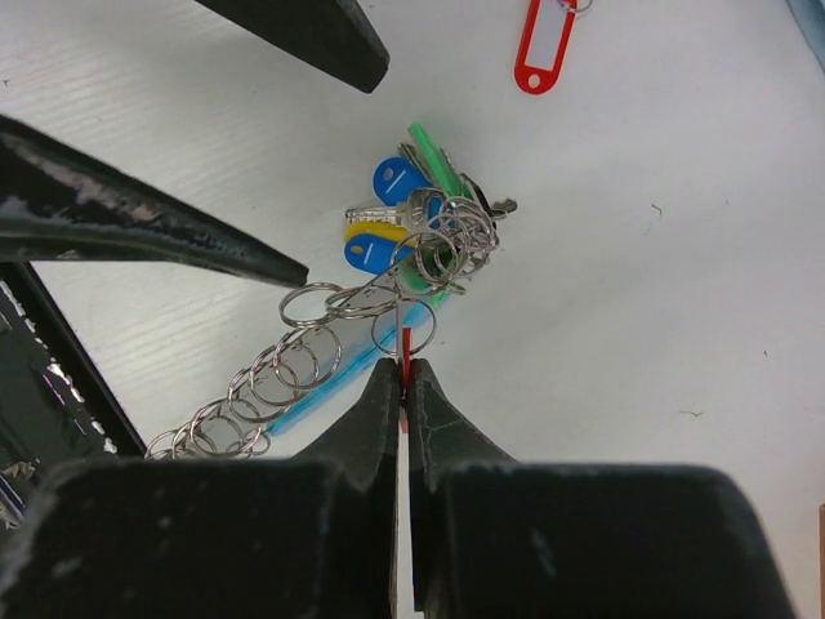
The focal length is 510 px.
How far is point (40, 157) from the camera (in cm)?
6.3
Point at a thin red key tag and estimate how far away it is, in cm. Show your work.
Location: (551, 18)
Opposite edges: (522, 40), (565, 50)
Size in pixels = √((565 - 522)² + (50 - 40)²) = 44 px
Physical size ≈ 2.1 cm
Distance from the camera = focal length × physical size / size in pixels = 510 × 2.1 / 44 = 24.3 cm
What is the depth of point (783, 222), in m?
0.283
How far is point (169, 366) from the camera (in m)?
0.260
